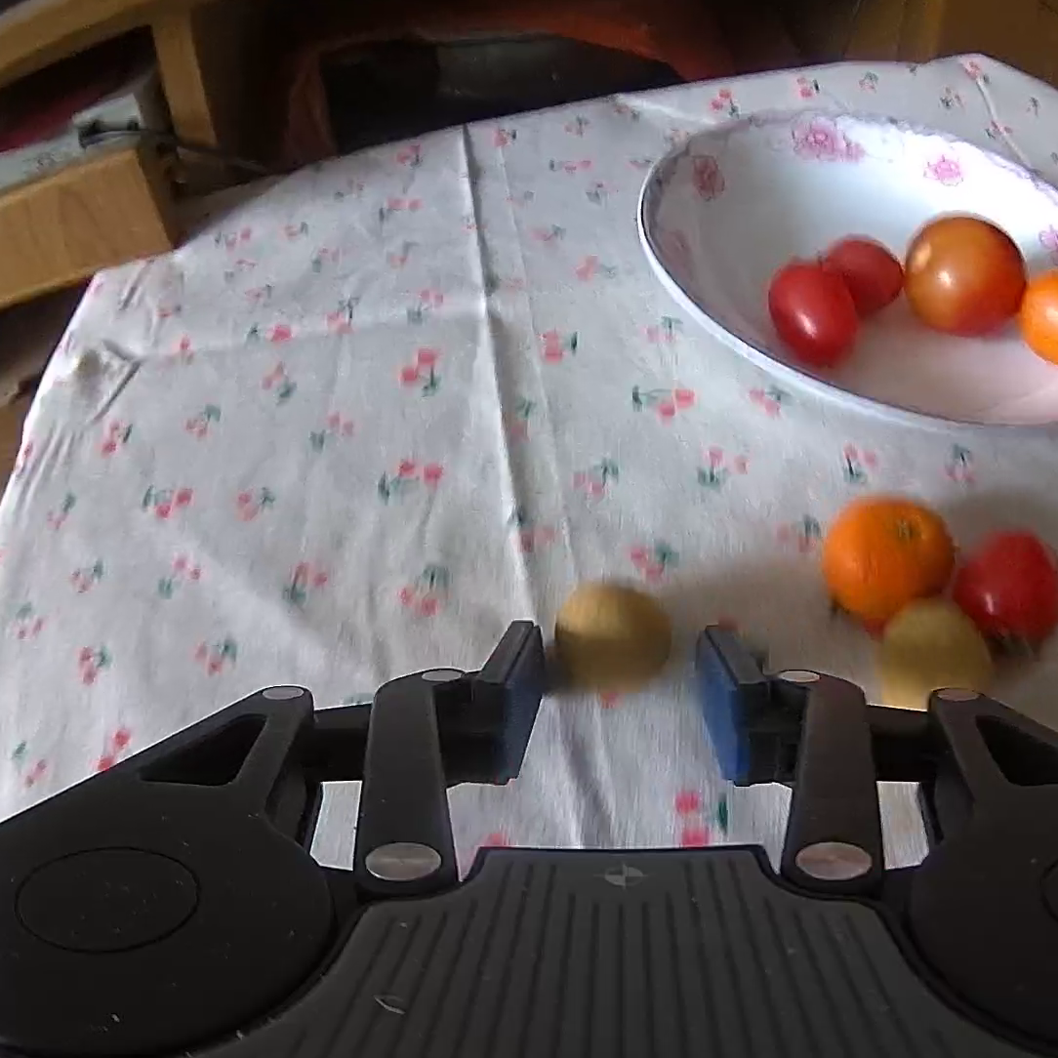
In relation to the flowered bowl located at (821, 146), is the small tan fruit located at (613, 634) right or left in the image?

left

right or left: where does the red tomato located at (1011, 586) have to go to get to the small tan fruit located at (613, 634)?

left

Relative to the red tomato located at (1011, 586), where is the yellowish fruit located at (933, 654) along the camera's left/right, up/down and forward/back axes? Give it in mm.

left: 24 millimeters, down: 13 millimeters and back: 8 millimeters

Measured from the flowered bowl located at (821, 146), is the yellowish fruit located at (933, 654) up or down in the camera frame?

down

The flowered bowl located at (821, 146) is fixed in place. Closer to the camera or farther from it: which way does the small tan fruit located at (613, 634) have to go to reach it?

farther

Down or up in the picture: which way must the flowered bowl located at (821, 146) go to end up at the small tan fruit located at (613, 634)?

down

